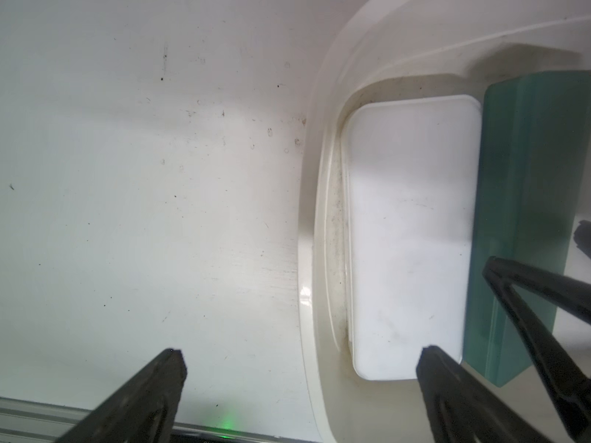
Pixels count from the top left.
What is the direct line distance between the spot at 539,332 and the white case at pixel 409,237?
8.0 centimetres or so.

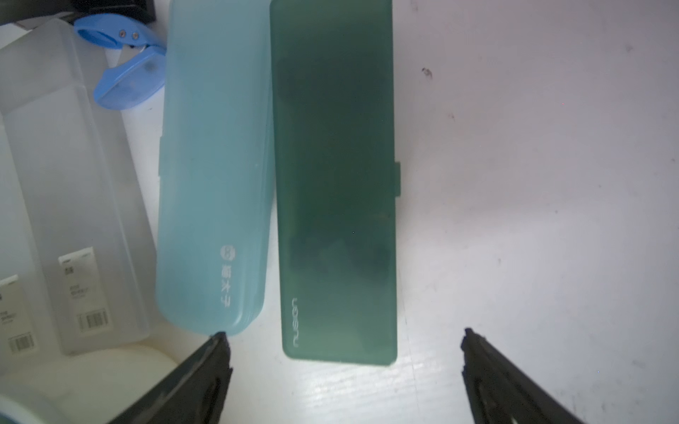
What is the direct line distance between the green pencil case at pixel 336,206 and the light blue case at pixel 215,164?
8.5 centimetres or so.

